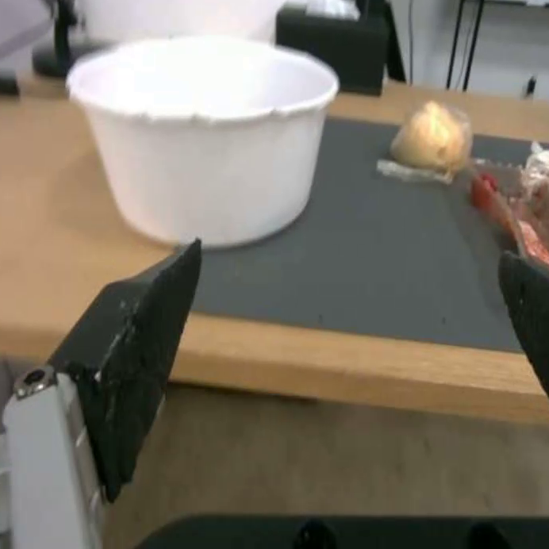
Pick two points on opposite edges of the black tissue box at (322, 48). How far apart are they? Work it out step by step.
Real span ≈ 19.2 cm
Endpoints: (277, 43), (385, 56)
Span in the image = √((385 − 277)² + (56 − 43)²) = 109 px
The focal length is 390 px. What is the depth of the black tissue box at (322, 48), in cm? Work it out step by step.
Depth = focal length × real span ÷ span in the image = 390 × 19.2 ÷ 109 = 68.7 cm
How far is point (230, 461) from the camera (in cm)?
106.0
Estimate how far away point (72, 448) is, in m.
0.067
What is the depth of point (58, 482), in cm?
6.2
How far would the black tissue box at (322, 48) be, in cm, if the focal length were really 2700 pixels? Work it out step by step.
Depth = focal length × real span ÷ span in the image = 2700 × 19.2 ÷ 109 = 475.6 cm
